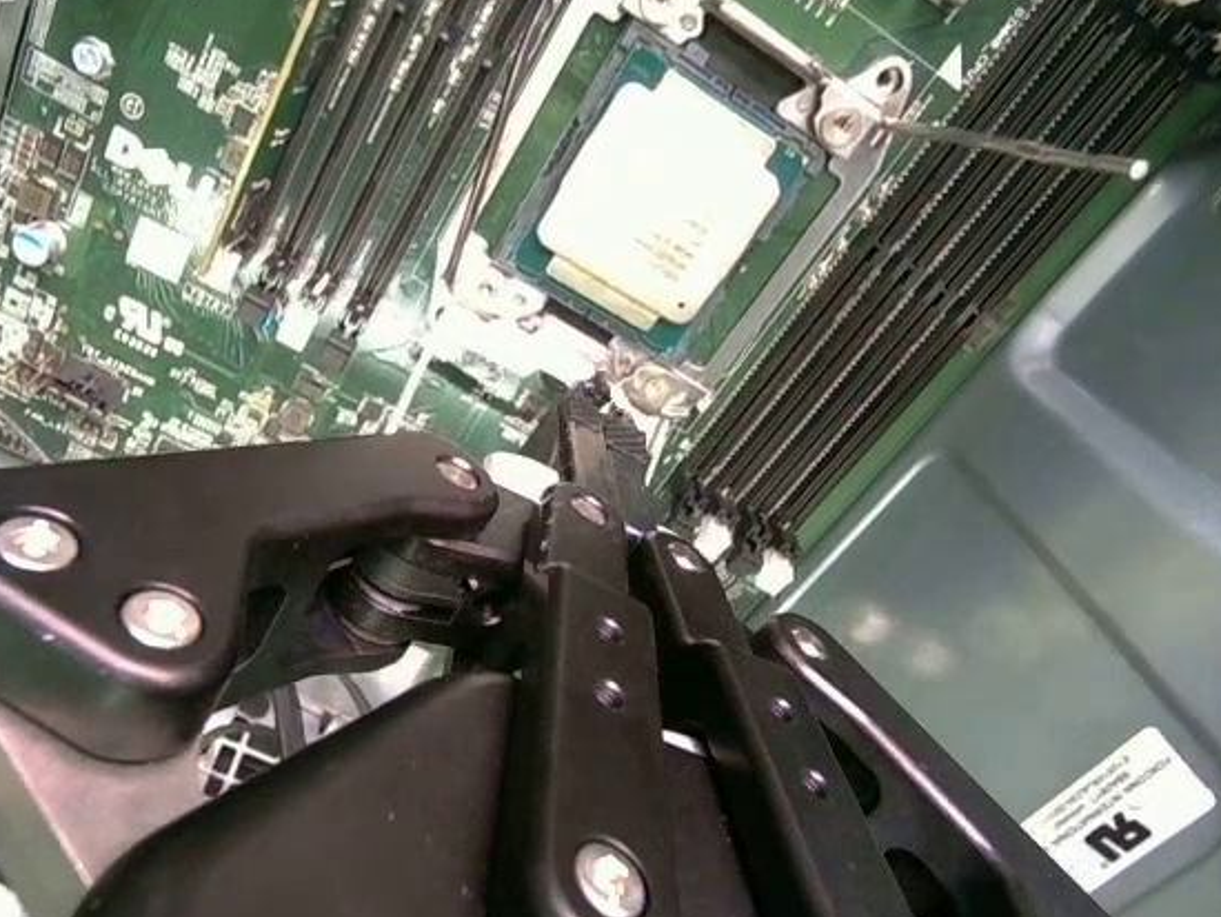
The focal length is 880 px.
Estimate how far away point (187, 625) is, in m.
0.070
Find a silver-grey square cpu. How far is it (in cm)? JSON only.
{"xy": [667, 205], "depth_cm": 19.1}
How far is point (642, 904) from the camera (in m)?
0.063
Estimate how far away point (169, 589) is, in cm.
7.2
